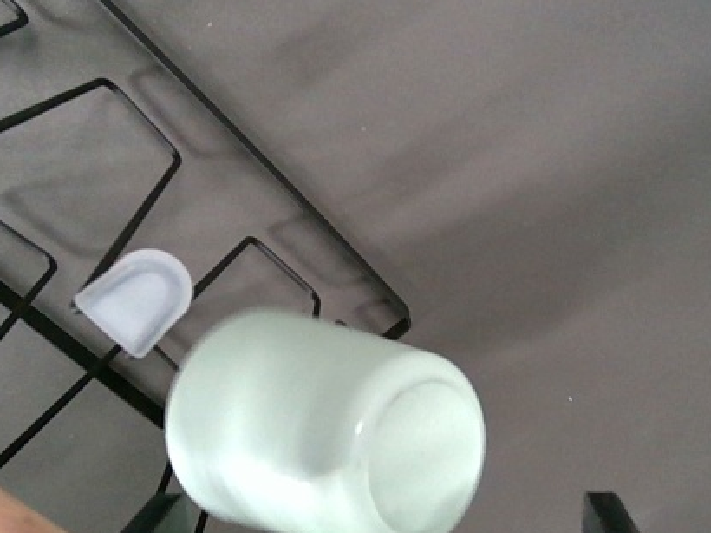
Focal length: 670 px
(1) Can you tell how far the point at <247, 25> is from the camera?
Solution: 28.6 centimeters
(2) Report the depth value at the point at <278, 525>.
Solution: 18.7 centimeters
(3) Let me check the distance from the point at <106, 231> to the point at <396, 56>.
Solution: 15.2 centimeters
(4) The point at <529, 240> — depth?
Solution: 32.5 centimeters
